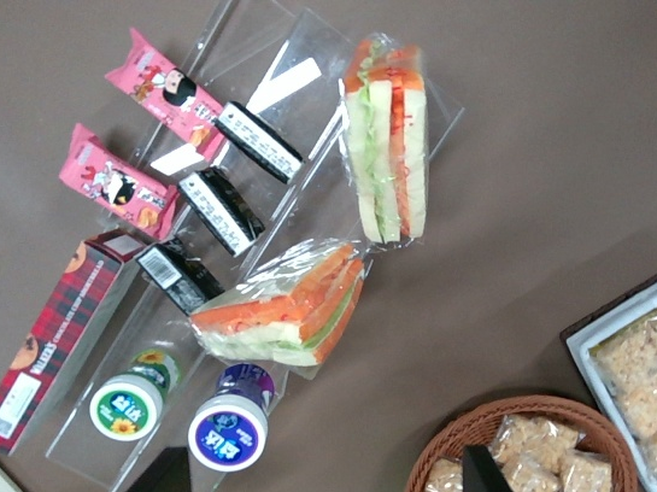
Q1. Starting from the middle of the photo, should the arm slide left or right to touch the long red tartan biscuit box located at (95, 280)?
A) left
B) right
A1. A

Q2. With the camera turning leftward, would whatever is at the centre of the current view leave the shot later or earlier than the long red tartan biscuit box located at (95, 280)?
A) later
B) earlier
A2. B

